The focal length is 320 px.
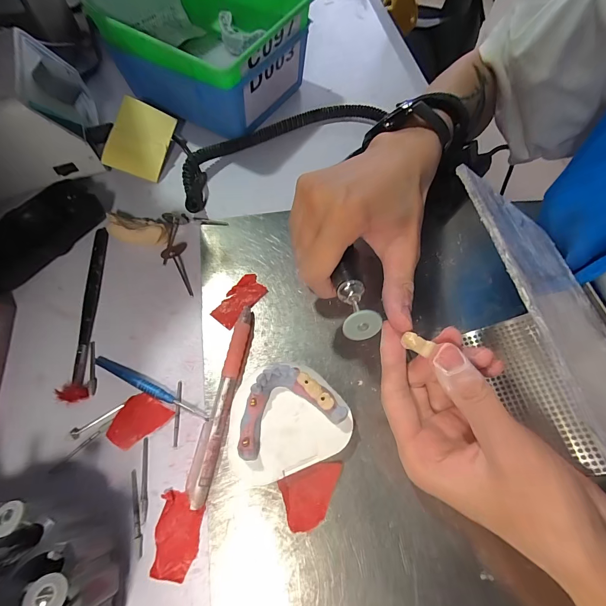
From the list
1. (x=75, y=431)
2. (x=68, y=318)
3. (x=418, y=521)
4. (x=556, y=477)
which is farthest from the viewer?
(x=68, y=318)

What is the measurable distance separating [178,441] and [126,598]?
0.083 m

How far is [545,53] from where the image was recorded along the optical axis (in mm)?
266

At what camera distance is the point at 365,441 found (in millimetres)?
214

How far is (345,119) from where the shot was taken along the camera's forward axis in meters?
0.369

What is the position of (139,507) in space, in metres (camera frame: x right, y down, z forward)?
(-0.102, 0.128, 0.200)

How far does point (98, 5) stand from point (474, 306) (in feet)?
1.428

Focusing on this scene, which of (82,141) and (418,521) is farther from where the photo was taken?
(82,141)

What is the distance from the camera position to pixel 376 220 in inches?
7.56

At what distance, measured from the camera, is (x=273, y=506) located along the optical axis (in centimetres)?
19.9

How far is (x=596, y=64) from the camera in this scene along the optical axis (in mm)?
243

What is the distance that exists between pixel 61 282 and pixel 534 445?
33.6 centimetres

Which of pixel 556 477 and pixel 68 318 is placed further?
pixel 68 318

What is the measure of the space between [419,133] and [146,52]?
0.260 m

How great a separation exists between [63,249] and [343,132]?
308mm

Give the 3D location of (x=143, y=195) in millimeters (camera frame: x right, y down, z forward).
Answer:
(-158, -106, 316)

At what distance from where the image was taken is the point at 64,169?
11.74 inches

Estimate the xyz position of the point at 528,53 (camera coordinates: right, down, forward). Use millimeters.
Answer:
(193, -212, 273)

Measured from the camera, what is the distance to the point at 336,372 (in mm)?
235

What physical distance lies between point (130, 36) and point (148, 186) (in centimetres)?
12.6

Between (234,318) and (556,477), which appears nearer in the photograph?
(556,477)

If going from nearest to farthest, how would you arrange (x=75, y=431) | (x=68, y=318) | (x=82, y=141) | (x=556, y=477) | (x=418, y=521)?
(x=556, y=477), (x=418, y=521), (x=75, y=431), (x=68, y=318), (x=82, y=141)

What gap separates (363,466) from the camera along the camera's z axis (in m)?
0.208
